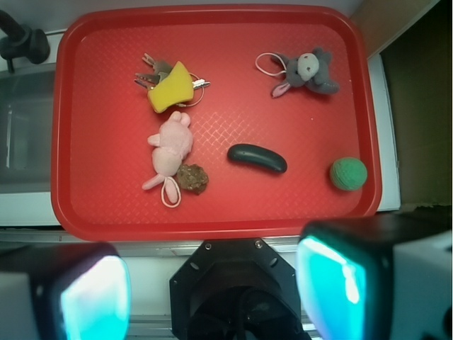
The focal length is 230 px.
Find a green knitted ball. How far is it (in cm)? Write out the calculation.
Position in the image: (348, 173)
Edge pixels: (329, 174), (367, 174)
Span in pixels = 367 - 329 = 38 px
Actual span: about 4.5 cm
Depth = focal length * actual span / span in pixels = 230 * 4.5 / 38 = 27.2 cm
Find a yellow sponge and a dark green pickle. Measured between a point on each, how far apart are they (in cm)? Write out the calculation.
Yellow sponge: at (170, 88), depth: about 27.9 cm
Dark green pickle: at (256, 158), depth: about 28.3 cm
Gap in the image plane: about 13.3 cm
Depth gap = 28.3 - 27.9 = 0.4 cm
Total distance = sqrt(gap in the image plane^2 + depth gap^2) = sqrt(13.3^2 + 0.4^2) = 13.3 cm
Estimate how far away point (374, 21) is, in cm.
27.4
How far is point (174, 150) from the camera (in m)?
0.275
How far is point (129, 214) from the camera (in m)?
0.293
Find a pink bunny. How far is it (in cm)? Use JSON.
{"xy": [170, 149], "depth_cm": 27.4}
